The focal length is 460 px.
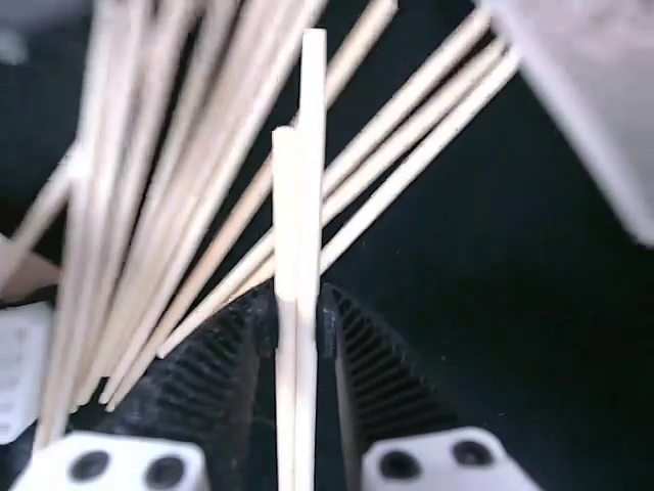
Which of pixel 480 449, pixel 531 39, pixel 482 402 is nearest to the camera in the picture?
pixel 480 449

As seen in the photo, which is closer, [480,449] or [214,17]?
[480,449]

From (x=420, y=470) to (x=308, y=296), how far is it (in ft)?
0.206

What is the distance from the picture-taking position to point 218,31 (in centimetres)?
15.7

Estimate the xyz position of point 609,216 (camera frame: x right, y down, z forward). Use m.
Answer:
(0.103, -0.009, 0.166)

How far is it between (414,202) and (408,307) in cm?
4.2

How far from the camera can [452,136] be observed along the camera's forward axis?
161 mm

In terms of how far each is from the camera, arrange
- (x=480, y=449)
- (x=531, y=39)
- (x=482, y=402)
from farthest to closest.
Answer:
(x=482, y=402)
(x=531, y=39)
(x=480, y=449)

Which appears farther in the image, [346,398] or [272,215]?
[272,215]

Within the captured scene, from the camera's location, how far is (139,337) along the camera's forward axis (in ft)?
0.621

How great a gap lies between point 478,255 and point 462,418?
0.315ft

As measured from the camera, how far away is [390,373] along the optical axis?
10.0 centimetres

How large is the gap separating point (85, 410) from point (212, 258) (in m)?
0.093

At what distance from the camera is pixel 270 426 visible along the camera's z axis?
196mm

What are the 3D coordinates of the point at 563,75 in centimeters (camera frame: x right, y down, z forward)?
(7.8, -5.3, 15.0)

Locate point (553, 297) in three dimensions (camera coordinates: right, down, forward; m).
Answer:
(0.088, 0.021, 0.175)

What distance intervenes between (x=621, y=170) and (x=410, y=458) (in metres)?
0.131

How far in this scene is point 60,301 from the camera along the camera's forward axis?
185 millimetres

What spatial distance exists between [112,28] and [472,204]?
13.7cm

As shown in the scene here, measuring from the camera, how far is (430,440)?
3.15 inches

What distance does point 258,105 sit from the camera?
162 millimetres

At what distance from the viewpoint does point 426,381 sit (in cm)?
9.7

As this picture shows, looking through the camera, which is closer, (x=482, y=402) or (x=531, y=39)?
(x=531, y=39)
